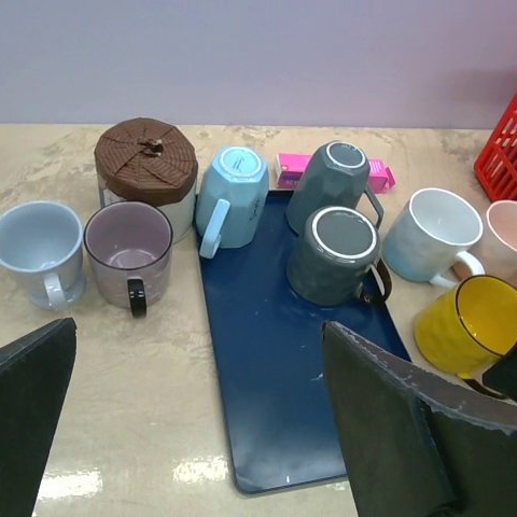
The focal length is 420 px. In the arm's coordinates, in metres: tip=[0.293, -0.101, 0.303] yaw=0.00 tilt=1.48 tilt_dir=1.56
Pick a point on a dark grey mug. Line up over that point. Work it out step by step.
Dark grey mug: pixel (336, 250)
Where the gripper would land: (178, 479)
Offset right in the image ~ 0.153 m
Offset up in the image ~ 0.202 m
Image right, in the arm's axes = (cos(yaw), sin(yaw)) = (cos(0.00), sin(0.00)) = (1.000, 0.000)
Image up, in the arm's axes = (-sin(yaw), cos(yaw)) = (0.000, 1.000)
Move = offset right * image right + offset up * image up = 0.153 * (1.000, 0.000) + 0.202 * (0.000, 1.000) = (0.153, 0.202) m
Goal = tip + move = (0.293, -0.101) + (0.153, 0.202) = (0.446, 0.101) m
Distance to move = sqrt(0.153**2 + 0.202**2) = 0.253 m
Lined up before the move (within 0.02 m)? 0.253 >= 0.02, so no
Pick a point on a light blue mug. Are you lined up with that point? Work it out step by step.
Light blue mug: pixel (233, 193)
Where the gripper would land: (178, 479)
Offset right in the image ~ 0.044 m
Offset up in the image ~ 0.263 m
Image right, in the arm's axes = (cos(yaw), sin(yaw)) = (cos(0.00), sin(0.00)) = (1.000, 0.000)
Image up, in the arm's axes = (-sin(yaw), cos(yaw)) = (0.000, 1.000)
Move = offset right * image right + offset up * image up = 0.044 * (1.000, 0.000) + 0.263 * (0.000, 1.000) = (0.044, 0.263) m
Goal = tip + move = (0.293, -0.101) + (0.044, 0.263) = (0.337, 0.162) m
Distance to move = sqrt(0.044**2 + 0.263**2) = 0.267 m
Lined up (within 0.02 m)? 0.267 >= 0.02, so no
